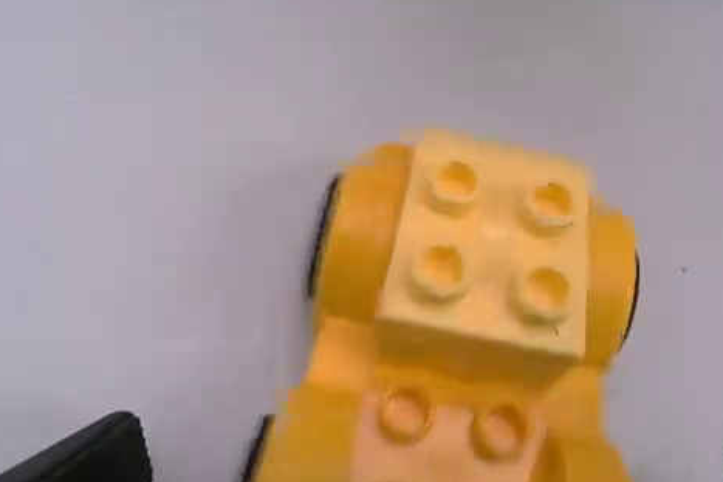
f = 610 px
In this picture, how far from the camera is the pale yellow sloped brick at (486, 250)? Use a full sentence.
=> From where the picture was taken, the pale yellow sloped brick at (486, 250) is about 9.6 cm away.
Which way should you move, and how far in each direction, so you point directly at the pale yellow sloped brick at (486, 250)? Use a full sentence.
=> In its own frame, the gripper should go toward the pale yellow sloped brick at (486, 250) by 0.7 cm right and 2.6 cm up.
